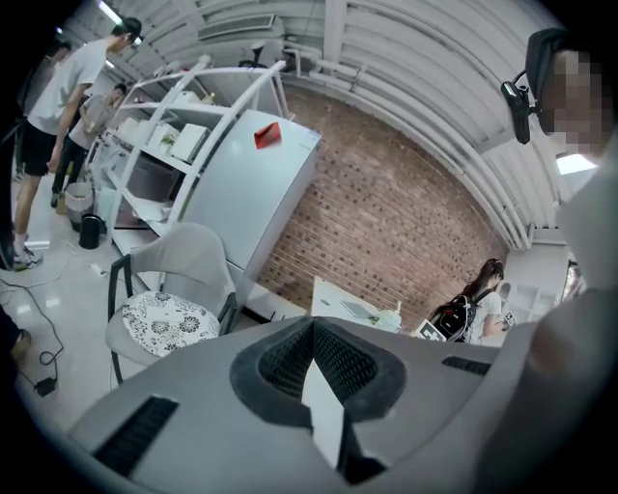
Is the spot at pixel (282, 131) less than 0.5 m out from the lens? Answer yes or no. no
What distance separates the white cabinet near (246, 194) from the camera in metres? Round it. 0.7
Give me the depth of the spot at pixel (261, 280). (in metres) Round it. 1.4
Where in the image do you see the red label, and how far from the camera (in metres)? (267, 136), 0.7 m
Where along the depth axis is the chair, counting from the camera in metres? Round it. 0.6
